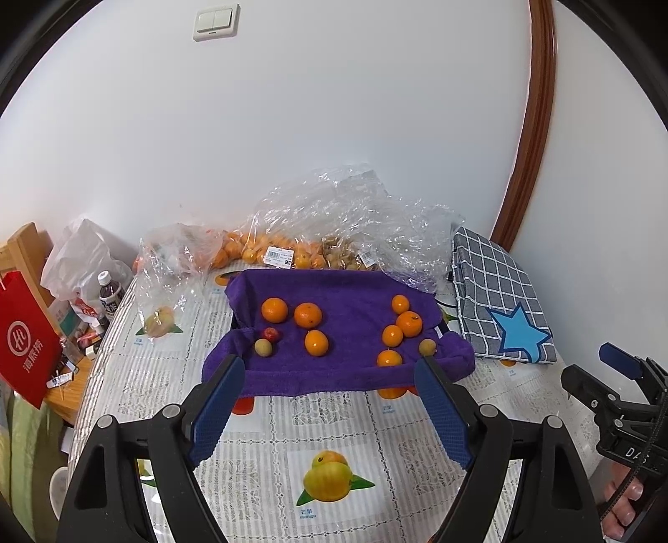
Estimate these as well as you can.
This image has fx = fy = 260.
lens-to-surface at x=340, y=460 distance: 24.6 centimeters
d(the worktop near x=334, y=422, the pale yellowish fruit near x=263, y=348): 13.5 centimeters
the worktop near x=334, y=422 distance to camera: 28.5 centimeters
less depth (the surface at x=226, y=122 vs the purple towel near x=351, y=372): the purple towel near x=351, y=372
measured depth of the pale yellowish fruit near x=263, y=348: 33.3 centimeters
